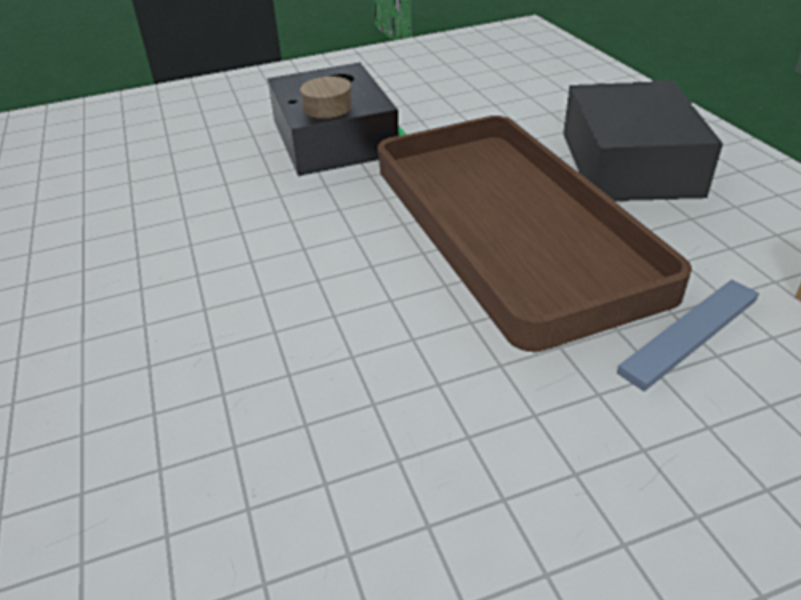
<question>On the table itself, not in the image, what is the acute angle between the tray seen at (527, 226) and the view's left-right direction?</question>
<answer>approx. 68°</answer>
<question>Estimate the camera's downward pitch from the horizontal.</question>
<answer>approx. 41°</answer>
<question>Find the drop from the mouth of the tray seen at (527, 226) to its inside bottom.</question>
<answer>approx. 2 centimetres</answer>
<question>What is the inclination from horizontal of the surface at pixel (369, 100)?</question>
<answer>approx. 0°</answer>
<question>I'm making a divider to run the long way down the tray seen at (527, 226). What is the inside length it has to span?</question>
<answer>approx. 26 centimetres</answer>
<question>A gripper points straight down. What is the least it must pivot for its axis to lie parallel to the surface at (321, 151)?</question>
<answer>approx. 0°</answer>
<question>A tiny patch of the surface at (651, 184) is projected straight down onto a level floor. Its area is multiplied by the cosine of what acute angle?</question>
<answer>approx. 90°</answer>
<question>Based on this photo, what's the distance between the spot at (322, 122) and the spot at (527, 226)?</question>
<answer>approx. 20 centimetres</answer>
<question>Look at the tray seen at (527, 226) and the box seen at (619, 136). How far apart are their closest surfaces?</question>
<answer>approx. 1 centimetre</answer>
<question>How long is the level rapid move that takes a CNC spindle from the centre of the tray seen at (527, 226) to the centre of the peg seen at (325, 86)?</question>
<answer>approx. 20 centimetres</answer>
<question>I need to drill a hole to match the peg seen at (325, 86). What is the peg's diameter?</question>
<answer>approx. 5 centimetres</answer>
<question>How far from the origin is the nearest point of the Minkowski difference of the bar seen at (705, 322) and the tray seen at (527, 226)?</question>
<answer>approx. 1 centimetre</answer>
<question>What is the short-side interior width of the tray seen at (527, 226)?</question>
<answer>approx. 12 centimetres</answer>
